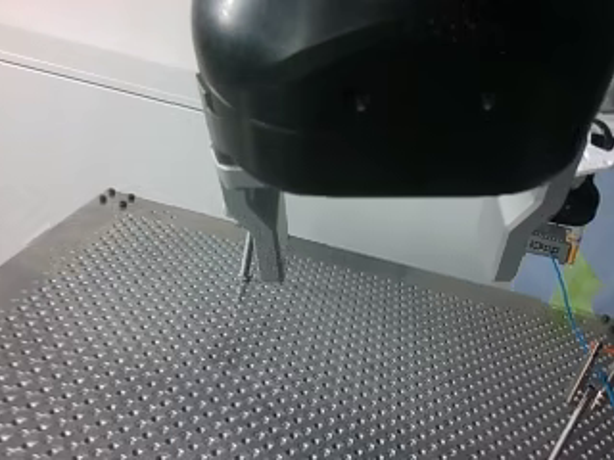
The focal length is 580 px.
Operator: How far is the spot at pixel (403, 351) from where the picture was taken?
Robot: 678 millimeters
Operator: The spot at pixel (79, 315) and the spot at pixel (62, 253): distance?
Robot: 130 millimeters
Operator: Measure how far the spot at pixel (171, 221) and the spot at pixel (286, 370) are from each other.
Robot: 347 millimeters
Operator: Estimate the distance from the camera to the spot at pixel (22, 370).
Robot: 533 millimeters
Operator: How far does the camera sit from the spot at pixel (62, 253)?
Robot: 722 millimeters
Operator: Please tell me the depth of the spot at pixel (79, 315) as seen from the camera.
Robot: 621 millimeters
Operator: Is the spot at pixel (286, 370) farther from the camera than the spot at pixel (313, 221)?
Robot: no
Operator: The spot at pixel (171, 221) — depth?
Robot: 859 millimeters
